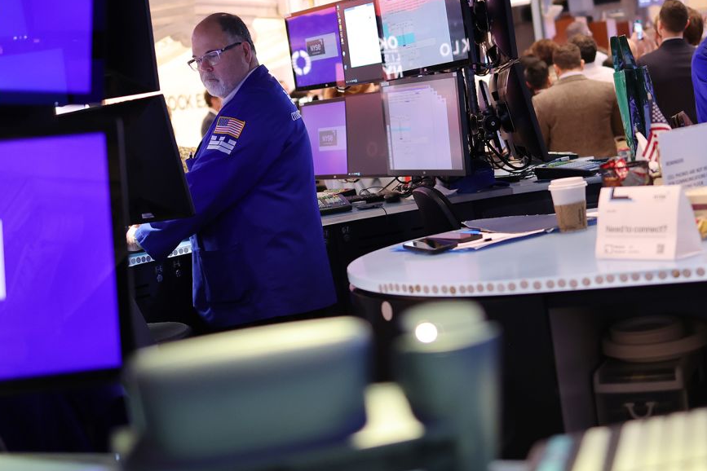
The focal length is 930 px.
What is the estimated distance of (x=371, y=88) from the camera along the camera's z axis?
16.8ft

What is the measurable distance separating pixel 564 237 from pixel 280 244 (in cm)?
103

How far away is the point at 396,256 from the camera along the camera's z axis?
101 inches

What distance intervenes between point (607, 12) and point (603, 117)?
1366cm

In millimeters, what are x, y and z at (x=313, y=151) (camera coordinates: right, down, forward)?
(-206, -435, 4779)

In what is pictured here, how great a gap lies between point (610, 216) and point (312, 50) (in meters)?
2.90

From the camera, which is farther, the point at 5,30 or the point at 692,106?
the point at 692,106

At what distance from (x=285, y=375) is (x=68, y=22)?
119 cm

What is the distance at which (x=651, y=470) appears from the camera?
84 centimetres

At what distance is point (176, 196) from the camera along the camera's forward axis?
251 cm

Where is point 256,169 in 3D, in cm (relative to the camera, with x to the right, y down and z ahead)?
(-32, -22, 305)

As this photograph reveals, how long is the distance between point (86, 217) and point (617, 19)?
60.0 ft

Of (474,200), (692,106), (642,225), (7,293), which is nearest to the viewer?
(7,293)

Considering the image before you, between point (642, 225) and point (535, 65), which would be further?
point (535, 65)

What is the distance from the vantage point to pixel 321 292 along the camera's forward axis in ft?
10.4

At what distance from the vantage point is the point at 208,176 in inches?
118

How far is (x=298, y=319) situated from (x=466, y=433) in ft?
8.15

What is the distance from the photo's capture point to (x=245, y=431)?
0.68 m

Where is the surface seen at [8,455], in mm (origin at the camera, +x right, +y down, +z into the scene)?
(-480, 306, 1300)

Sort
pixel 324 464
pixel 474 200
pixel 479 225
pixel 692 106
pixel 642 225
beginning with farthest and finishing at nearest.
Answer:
1. pixel 692 106
2. pixel 474 200
3. pixel 479 225
4. pixel 642 225
5. pixel 324 464

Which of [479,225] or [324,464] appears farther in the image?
[479,225]

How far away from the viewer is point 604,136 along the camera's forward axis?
5.45 meters

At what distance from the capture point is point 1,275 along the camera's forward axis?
4.33ft
